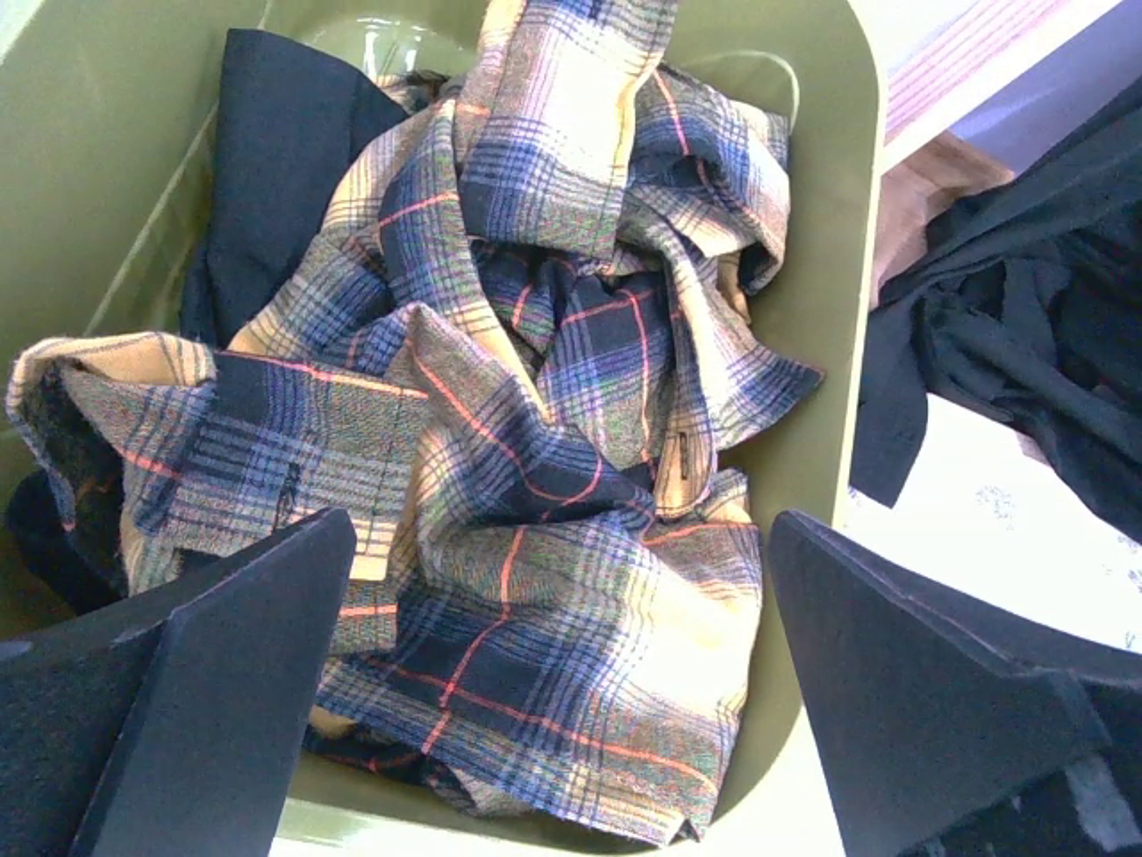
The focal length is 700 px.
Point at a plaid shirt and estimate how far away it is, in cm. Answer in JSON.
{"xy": [536, 411], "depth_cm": 20.3}
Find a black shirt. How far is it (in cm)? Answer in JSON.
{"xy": [286, 143], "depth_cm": 25.8}
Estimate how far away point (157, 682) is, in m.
0.080
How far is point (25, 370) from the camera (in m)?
0.151
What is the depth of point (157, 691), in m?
0.080
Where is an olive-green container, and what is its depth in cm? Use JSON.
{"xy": [107, 197], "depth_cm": 23.6}
